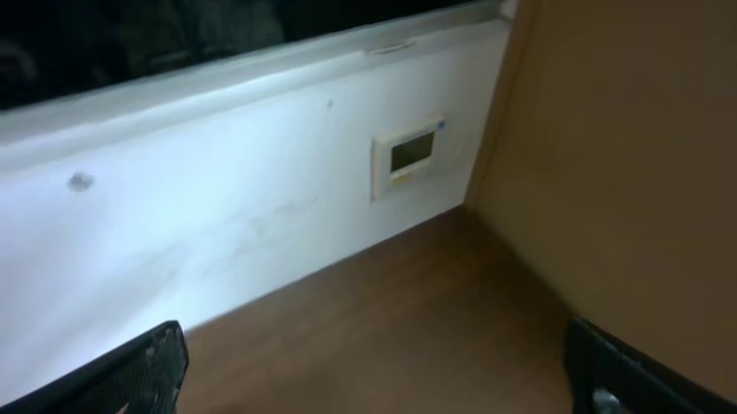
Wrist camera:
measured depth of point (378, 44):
45.5 cm.
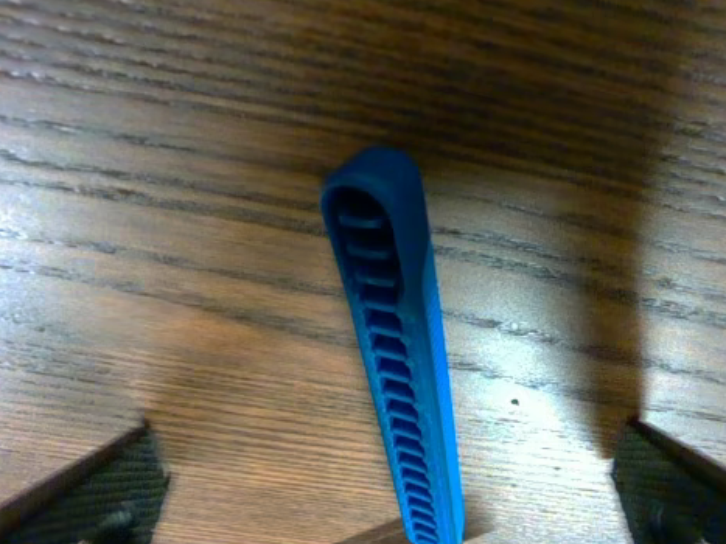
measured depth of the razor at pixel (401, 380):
7.3 cm.
